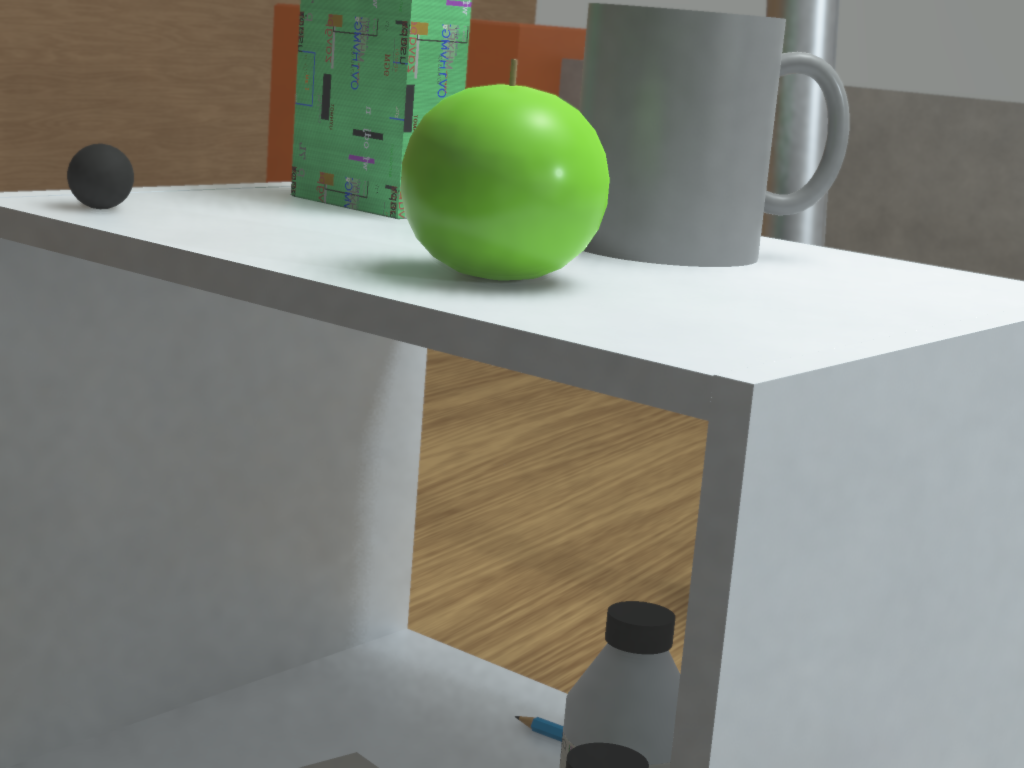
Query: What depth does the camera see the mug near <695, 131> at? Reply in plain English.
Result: Roughly 70.0 cm from the viewpoint.
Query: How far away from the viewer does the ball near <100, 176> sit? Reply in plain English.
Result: I'd estimate 72.3 cm.
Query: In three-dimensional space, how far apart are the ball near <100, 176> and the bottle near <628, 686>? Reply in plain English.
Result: Roughly 32.6 cm.
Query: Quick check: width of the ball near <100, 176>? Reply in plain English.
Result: Just about 2.9 cm.
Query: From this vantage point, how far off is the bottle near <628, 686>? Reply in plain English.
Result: Roughly 69.3 cm.
